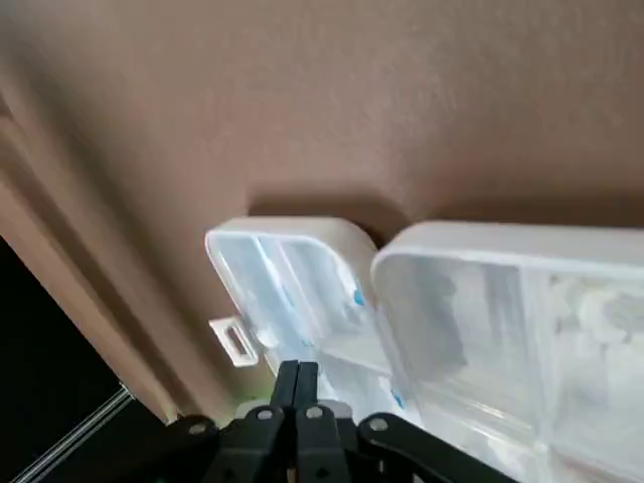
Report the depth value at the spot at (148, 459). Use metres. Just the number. 0.090
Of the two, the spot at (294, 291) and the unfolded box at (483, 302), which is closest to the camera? unfolded box at (483, 302)
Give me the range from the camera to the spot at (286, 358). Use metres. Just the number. 0.182
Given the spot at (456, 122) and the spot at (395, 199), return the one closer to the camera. spot at (456, 122)
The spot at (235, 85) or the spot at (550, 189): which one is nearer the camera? spot at (550, 189)
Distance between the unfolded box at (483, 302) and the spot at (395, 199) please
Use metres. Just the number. 0.033
